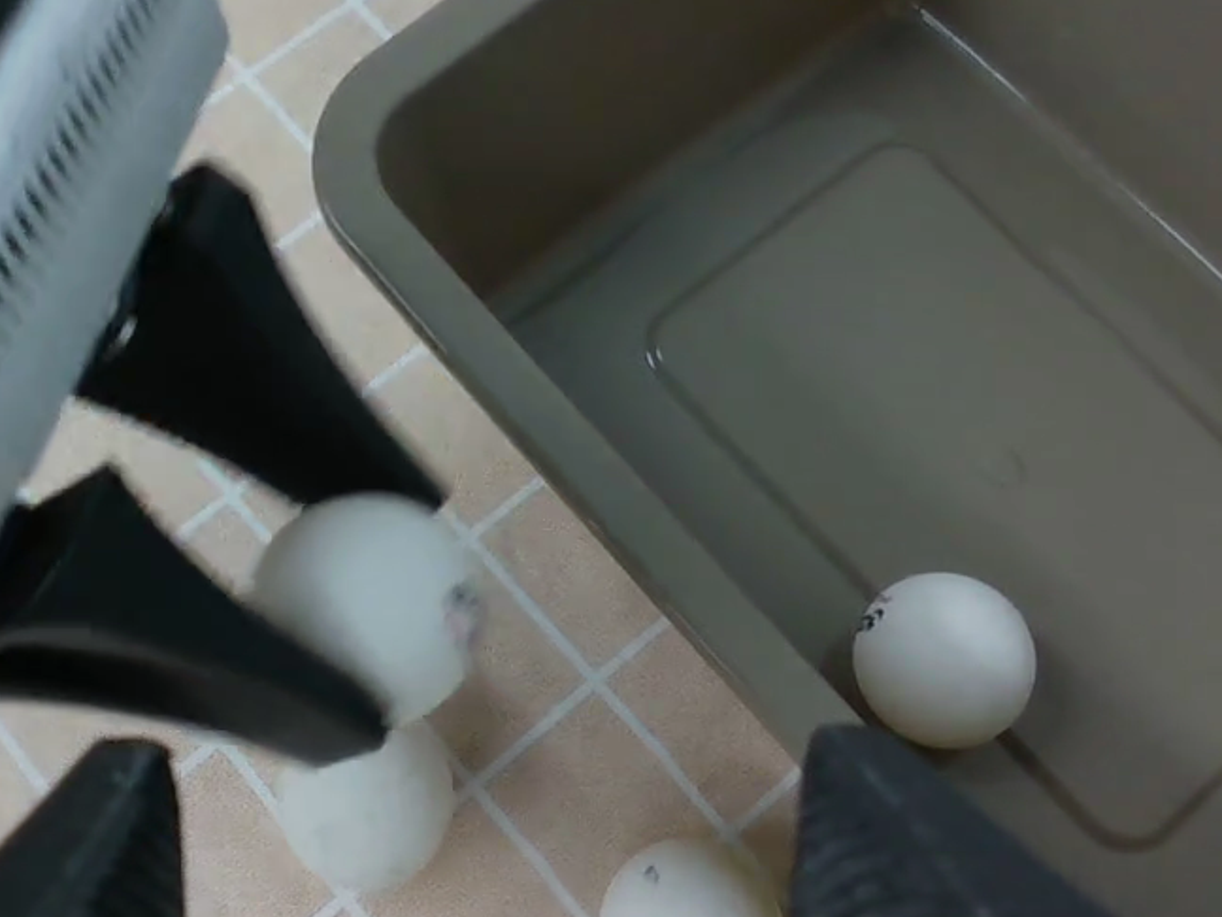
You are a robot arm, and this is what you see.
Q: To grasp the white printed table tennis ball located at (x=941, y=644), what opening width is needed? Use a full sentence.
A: Width-wise, the white printed table tennis ball located at (x=941, y=644) comes in at 4.0 cm.
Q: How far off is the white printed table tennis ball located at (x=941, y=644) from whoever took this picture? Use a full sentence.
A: Looking through the camera, the white printed table tennis ball located at (x=941, y=644) is about 38.5 cm away.
